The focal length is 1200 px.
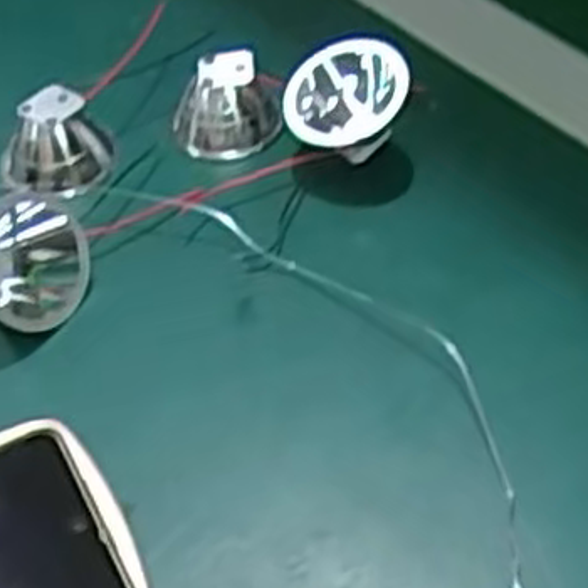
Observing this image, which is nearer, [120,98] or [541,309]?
[541,309]

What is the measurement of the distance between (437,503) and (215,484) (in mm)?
64

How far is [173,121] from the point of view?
1.491 ft

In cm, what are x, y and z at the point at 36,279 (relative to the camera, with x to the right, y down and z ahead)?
(-8.4, -0.5, 39.2)

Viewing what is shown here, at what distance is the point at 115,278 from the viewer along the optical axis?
1.343 feet

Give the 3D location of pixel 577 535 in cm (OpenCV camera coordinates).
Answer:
(7.7, 6.5, 32.9)

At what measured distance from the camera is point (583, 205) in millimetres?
406

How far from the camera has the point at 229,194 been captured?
1.394 ft

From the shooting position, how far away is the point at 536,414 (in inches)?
13.99

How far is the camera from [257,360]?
1.254ft

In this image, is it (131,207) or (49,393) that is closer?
(49,393)

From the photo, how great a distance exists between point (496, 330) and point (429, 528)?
0.074m

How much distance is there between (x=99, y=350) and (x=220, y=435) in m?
0.055

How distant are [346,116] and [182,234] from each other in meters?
0.075

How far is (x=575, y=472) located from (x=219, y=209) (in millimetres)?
155

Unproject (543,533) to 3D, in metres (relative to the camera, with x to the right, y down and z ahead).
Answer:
(0.067, 0.065, 0.329)

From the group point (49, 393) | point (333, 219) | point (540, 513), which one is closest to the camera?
point (540, 513)

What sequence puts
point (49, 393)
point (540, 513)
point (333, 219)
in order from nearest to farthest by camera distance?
point (540, 513) → point (49, 393) → point (333, 219)

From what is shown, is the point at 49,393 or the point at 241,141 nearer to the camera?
the point at 49,393

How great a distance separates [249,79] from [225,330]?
103 millimetres

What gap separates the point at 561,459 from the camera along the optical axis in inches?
13.54

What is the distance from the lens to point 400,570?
0.328 m

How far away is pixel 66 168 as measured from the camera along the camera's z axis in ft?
1.429
